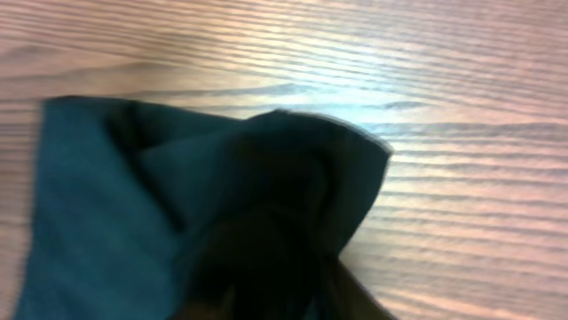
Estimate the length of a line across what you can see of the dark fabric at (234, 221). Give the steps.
Real span ≈ 21.3 cm
Edge pixels: (35, 206), (354, 231)
Apparent span = √((354 - 35)² + (231 - 206)²) = 320 px
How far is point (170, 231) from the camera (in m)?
0.176
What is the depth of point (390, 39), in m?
0.183
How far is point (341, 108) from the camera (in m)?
0.186
